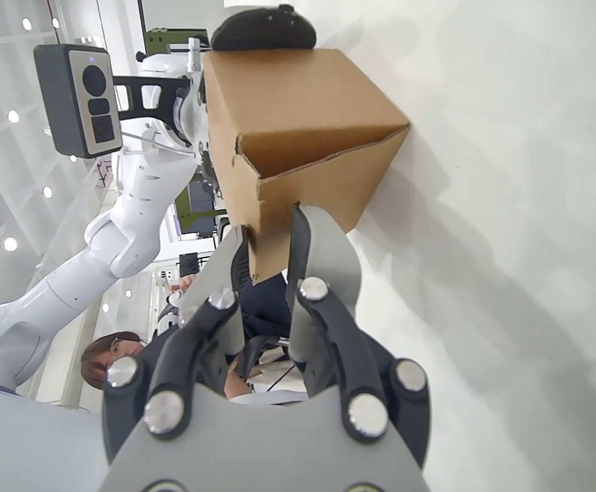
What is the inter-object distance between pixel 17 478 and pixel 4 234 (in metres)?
5.459

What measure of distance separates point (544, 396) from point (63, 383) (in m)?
5.064

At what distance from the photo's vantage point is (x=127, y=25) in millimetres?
4440

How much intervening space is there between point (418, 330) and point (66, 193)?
6.980 meters

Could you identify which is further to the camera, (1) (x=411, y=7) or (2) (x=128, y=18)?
(2) (x=128, y=18)

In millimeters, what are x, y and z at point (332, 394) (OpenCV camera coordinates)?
(8, 34, 65)

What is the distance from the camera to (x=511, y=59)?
0.241ft

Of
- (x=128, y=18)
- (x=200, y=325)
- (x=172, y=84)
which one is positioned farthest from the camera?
(x=128, y=18)

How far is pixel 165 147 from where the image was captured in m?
0.309

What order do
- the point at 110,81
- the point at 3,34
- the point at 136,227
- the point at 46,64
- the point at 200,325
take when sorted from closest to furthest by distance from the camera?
the point at 200,325 → the point at 46,64 → the point at 110,81 → the point at 136,227 → the point at 3,34

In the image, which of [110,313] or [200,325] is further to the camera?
[110,313]

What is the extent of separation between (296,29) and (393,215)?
0.361 feet

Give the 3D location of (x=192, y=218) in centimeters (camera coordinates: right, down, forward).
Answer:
(-41.8, -11.4, 102.7)

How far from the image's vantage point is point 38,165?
426.8cm

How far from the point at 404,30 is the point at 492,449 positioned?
17.9cm

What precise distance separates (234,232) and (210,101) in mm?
78

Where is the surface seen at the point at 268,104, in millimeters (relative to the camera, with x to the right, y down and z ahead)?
(-13, -61, 109)

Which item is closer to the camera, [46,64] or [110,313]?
[46,64]

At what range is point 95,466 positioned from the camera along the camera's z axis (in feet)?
1.031

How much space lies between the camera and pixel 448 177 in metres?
0.106

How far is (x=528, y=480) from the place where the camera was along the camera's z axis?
97mm

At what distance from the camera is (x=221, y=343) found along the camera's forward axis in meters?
0.082

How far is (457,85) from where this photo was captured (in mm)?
92
